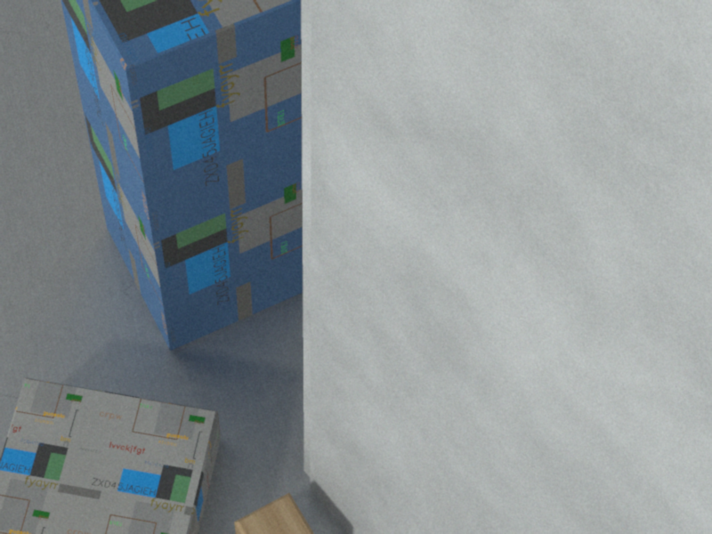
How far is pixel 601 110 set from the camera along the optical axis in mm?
349

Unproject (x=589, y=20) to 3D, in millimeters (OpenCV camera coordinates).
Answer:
(45, -47, 333)

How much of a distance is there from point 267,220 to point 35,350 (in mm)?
128

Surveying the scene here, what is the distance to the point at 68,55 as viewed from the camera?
82.0cm

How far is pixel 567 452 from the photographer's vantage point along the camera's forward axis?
470mm

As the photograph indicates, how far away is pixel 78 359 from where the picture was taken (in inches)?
29.29

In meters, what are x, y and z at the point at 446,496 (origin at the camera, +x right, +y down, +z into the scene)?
(0.030, 0.076, 0.577)

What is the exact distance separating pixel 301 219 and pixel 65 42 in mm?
188

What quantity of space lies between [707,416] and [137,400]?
355 millimetres

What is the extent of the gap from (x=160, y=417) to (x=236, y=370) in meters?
0.053

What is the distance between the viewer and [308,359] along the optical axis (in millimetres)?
623

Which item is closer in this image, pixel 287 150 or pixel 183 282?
pixel 287 150

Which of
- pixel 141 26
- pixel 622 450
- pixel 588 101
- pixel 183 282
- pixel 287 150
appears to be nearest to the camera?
pixel 588 101

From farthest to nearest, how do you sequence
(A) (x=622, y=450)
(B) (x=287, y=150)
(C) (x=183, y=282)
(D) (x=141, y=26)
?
1. (C) (x=183, y=282)
2. (B) (x=287, y=150)
3. (D) (x=141, y=26)
4. (A) (x=622, y=450)

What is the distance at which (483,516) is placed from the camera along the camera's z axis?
559 mm

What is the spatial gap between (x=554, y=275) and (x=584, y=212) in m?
0.034

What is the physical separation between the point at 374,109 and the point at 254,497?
311mm

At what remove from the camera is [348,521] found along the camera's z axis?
2.292ft

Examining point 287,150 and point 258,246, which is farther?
point 258,246

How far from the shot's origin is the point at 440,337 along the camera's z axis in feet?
1.627

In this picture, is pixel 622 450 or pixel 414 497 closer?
pixel 622 450

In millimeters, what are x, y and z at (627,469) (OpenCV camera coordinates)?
(70, 52, 444)

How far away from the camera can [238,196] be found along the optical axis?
26.21 inches
